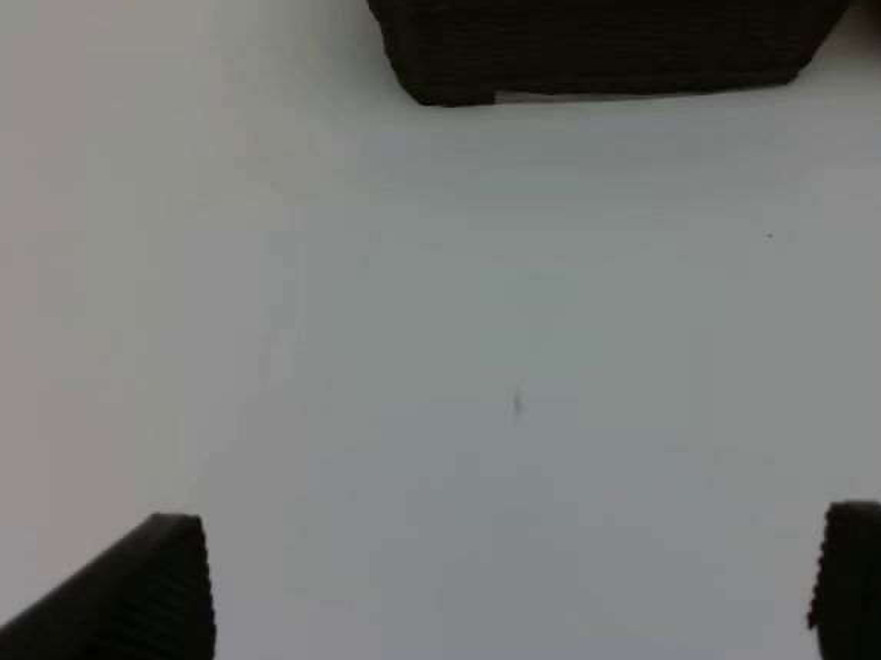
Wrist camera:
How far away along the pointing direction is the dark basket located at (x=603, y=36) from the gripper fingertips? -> 16.5 inches from the fingertips.
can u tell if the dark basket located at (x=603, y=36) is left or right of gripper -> Right, I think.
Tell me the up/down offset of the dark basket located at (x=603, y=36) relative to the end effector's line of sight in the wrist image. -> Roughly 0.6 inches up.
